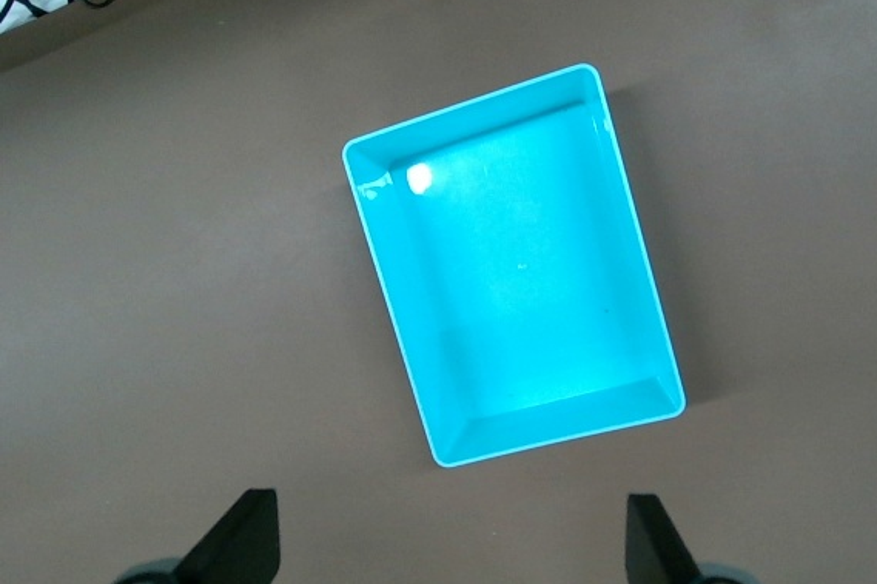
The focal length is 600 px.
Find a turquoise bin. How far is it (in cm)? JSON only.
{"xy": [517, 281], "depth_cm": 62.5}
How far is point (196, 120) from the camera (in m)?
0.662
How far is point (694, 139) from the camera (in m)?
0.590
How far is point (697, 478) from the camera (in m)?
0.629
